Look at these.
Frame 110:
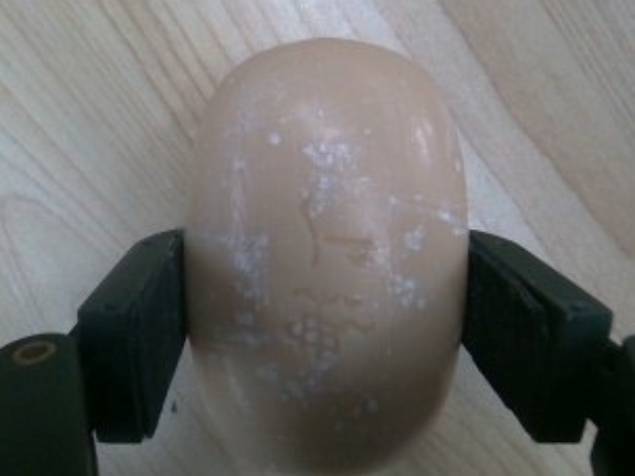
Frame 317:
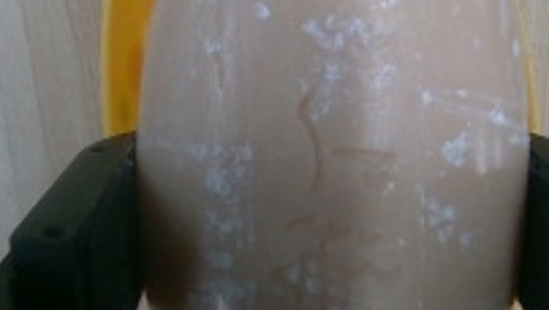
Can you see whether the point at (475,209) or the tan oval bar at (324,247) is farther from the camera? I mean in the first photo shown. The point at (475,209).
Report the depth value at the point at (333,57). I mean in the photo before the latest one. 7.8 centimetres.
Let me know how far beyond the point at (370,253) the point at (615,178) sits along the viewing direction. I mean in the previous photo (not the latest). 3.7 centimetres.
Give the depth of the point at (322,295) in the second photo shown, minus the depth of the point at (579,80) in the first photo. -3.4 centimetres.
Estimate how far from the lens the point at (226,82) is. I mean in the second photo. 7.4 centimetres.
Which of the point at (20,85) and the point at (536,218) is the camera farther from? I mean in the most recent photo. The point at (20,85).
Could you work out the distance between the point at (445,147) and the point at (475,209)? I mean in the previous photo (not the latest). 3.6 centimetres.
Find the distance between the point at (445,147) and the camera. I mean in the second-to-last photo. 7.9 centimetres.
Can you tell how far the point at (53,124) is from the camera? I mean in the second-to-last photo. 10.5 centimetres.
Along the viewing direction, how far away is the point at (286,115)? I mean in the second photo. 7.2 centimetres.
